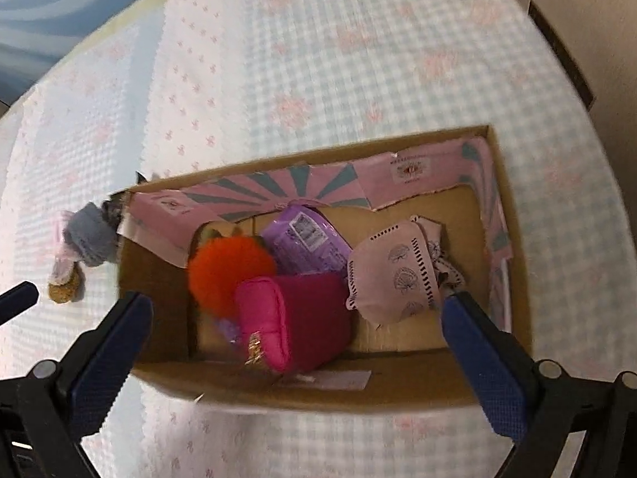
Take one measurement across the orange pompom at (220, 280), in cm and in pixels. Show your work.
Physical size ≈ 7.3 cm
Edge pixels: (199, 307), (256, 237)
Size in pixels = √((256 - 199)² + (307 - 237)²) = 90 px
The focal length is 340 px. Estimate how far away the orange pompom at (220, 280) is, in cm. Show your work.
Distance = focal length · physical size / size in pixels = 340 · 7.3 / 90 = 27.6 cm
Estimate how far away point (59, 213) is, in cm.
47.4
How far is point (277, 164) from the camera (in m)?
0.235
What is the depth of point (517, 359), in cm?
6.8
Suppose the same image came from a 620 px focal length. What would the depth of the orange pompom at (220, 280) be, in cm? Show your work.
Distance = focal length · physical size / size in pixels = 620 · 7.3 / 90 = 50.3 cm
